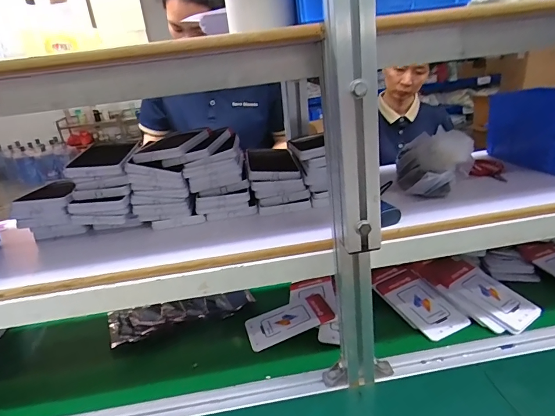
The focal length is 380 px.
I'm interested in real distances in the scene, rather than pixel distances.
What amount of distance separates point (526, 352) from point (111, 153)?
0.789 meters

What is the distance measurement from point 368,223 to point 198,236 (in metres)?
0.336

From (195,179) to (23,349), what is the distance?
0.537m

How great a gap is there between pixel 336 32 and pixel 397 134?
1129 mm

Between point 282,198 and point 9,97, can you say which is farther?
point 282,198

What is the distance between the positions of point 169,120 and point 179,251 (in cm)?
57.8

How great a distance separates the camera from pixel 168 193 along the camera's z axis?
1.998 ft

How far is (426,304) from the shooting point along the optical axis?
0.704 metres

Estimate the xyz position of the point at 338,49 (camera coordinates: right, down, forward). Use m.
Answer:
(0.058, -0.151, 0.363)

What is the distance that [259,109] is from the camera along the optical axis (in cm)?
111.2

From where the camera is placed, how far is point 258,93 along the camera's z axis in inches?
42.73

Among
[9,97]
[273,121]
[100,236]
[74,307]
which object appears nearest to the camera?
[9,97]

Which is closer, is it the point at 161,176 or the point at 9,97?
the point at 9,97

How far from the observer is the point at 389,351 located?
2.127 ft

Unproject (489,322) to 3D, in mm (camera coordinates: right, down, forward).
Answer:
(362, 195, 649)

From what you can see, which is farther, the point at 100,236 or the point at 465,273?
the point at 465,273

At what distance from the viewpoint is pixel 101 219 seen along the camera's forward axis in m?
0.615

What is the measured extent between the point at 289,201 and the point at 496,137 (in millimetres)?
445

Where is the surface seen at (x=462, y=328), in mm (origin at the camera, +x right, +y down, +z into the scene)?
(318, 207, 654)

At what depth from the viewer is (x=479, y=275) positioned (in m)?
0.726

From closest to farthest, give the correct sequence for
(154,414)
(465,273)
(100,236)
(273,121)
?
1. (154,414)
2. (100,236)
3. (465,273)
4. (273,121)

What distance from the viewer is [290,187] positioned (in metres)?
0.636

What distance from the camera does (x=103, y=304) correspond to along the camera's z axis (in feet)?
1.648
